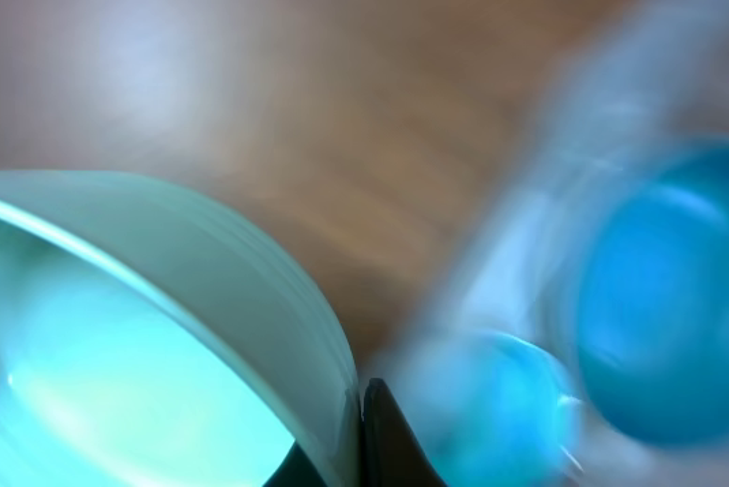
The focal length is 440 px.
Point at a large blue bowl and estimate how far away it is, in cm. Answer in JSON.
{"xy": [686, 307], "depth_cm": 32.0}
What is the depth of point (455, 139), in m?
0.321
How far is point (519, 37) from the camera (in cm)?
32.2
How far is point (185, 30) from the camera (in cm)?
29.0
